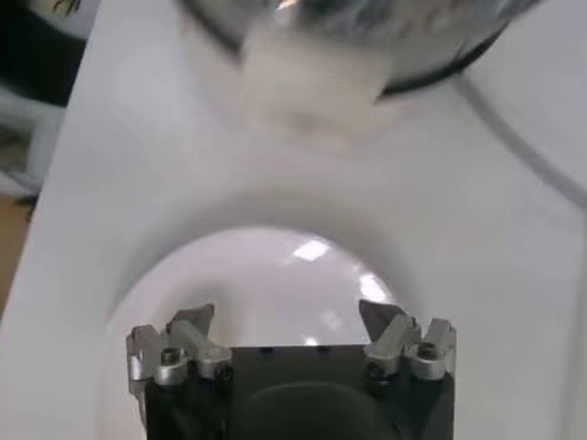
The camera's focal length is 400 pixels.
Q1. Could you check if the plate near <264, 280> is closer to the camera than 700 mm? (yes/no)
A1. yes

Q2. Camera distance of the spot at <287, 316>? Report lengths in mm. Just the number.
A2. 397

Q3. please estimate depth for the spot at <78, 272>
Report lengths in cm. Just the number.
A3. 38.3

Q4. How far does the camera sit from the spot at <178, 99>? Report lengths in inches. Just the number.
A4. 16.3

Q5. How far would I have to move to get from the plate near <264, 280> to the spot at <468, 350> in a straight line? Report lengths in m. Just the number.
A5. 0.233

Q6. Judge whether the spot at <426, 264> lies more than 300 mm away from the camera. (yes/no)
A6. yes

